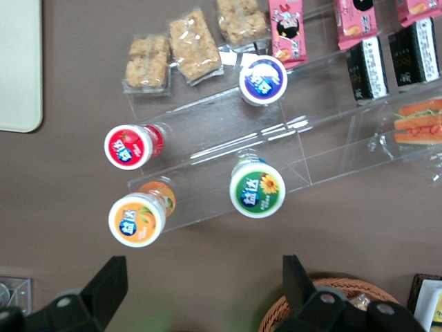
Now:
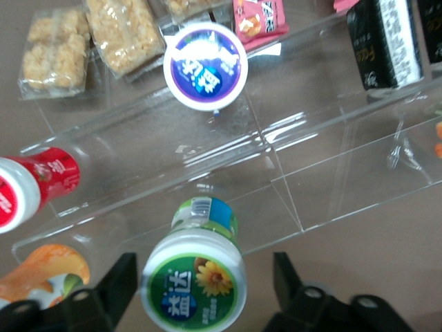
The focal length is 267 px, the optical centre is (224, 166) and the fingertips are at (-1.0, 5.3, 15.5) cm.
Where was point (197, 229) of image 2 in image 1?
[259, 162]
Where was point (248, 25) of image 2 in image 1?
[281, 54]
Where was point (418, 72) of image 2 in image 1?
[385, 90]
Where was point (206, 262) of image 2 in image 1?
[266, 175]
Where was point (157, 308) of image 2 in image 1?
[238, 199]
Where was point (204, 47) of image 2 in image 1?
[264, 68]
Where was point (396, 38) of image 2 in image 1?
[372, 70]
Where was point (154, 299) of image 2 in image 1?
[237, 193]
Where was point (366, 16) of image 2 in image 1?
[356, 56]
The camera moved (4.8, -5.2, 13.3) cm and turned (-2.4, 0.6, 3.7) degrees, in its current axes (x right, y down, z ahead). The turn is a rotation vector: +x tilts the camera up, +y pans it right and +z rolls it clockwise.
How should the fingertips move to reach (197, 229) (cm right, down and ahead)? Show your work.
In image 1: (259, 162)
Lens distortion: small
With the camera's turn undone = (259, 162) rotated by (2.4, -0.6, -3.7) degrees = (256, 149)
Shift in y = 149 - 229 = -80 px
Pixels from centre = 149 - 166 = -17 px
Depth = (focal length · move down - pixels from centre · move ahead) / shift = (267 · (-5.2) - (-17) · 13.3) / (-80) = (-1388.4 - (-226.1)) / (-80) = -1162.3 / (-80) = 14.5 cm
Right of the camera = (x - centre x) · depth / focal length = (197 - 224) · 14.5 / 267 = -1.5 cm
Down from the camera = (y - centre y) · depth / focal length = (229 - 166) · 14.5 / 267 = 3.4 cm
From the fingertips = (right, down, depth) - fingertips = (-1.5, 3.4, 14.5) - (-1.0, 5.3, 15.5) = (-0.5, -1.9, -1.0) cm
Would closing now pinch that exact spot? no
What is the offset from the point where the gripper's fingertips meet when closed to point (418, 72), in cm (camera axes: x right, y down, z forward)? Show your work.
In image 1: (385, 90)
Lens distortion: small
With the camera's turn undone = (385, 90) rotated by (2.4, -0.6, -3.7) degrees = (378, 68)
Shift in x = 378 - 418 = -40 px
Pixels from centre = 378 - 224 = 154 px
Depth = (focal length · move right - pixels from centre · move ahead) / shift = (267 · 4.8 - 154 · 13.3) / (-40) = (1281.6 - 2048.2) / (-40) = -766.6 / (-40) = 19.2 cm
Right of the camera ≈ 14.2 cm
Down from the camera ≈ -6.9 cm
From the fingertips = (right, down, depth) - fingertips = (14.2, -6.9, 19.2) - (-1.0, 5.3, 15.5) = (15.2, -12.2, 3.7) cm
Would closing now pinch that exact spot? no
